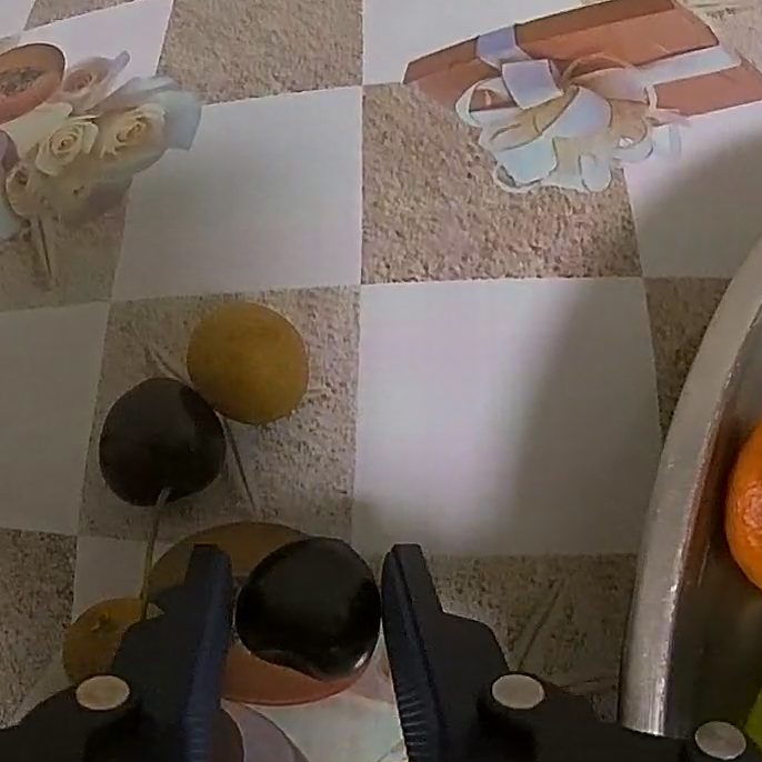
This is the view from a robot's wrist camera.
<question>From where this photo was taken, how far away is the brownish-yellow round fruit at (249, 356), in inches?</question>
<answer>about 5.3 inches</answer>
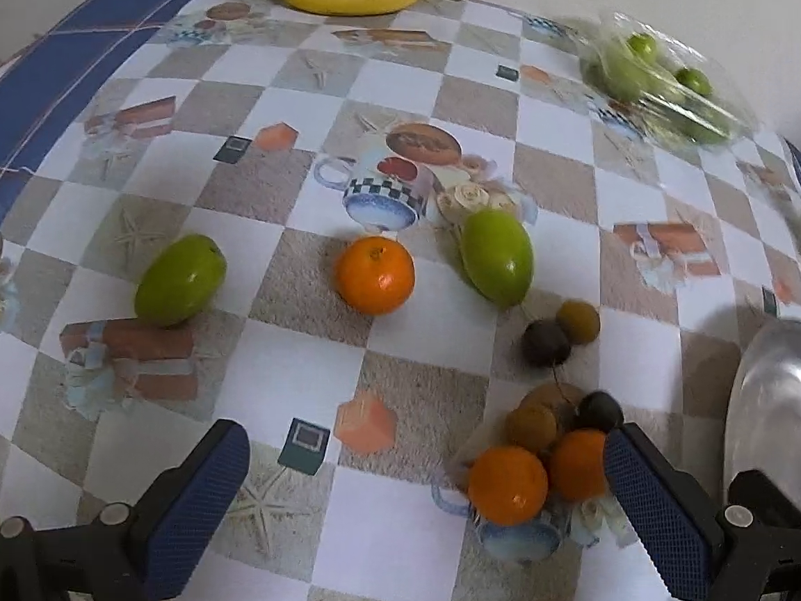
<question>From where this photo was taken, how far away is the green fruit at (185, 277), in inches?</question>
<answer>about 7.3 inches</answer>
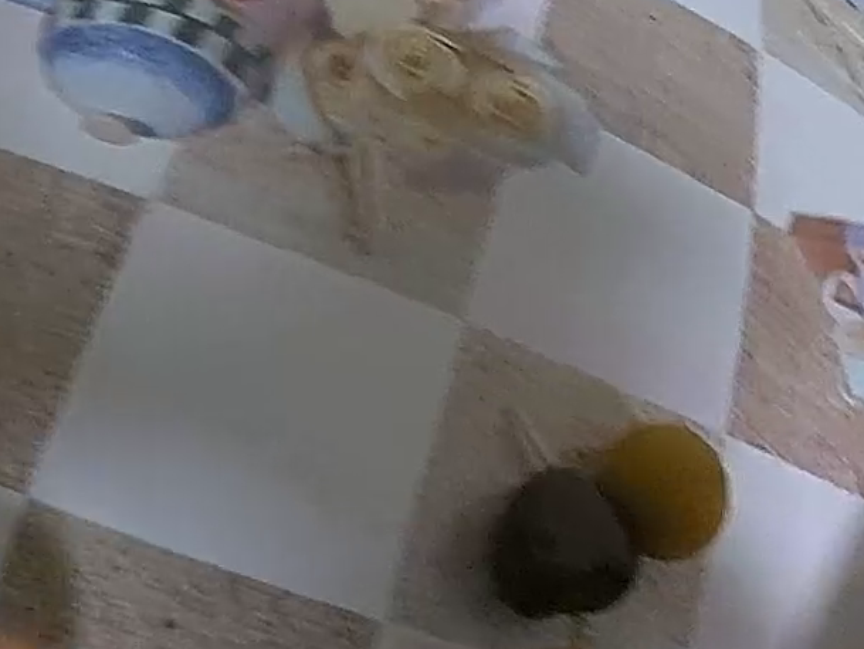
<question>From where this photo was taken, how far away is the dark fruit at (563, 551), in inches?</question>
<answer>about 5.6 inches</answer>
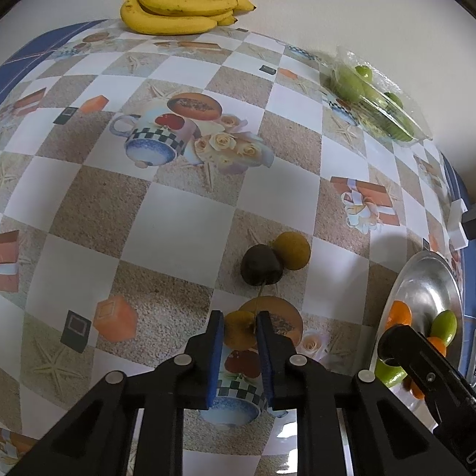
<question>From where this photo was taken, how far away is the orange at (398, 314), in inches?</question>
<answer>about 5.7 inches</answer>
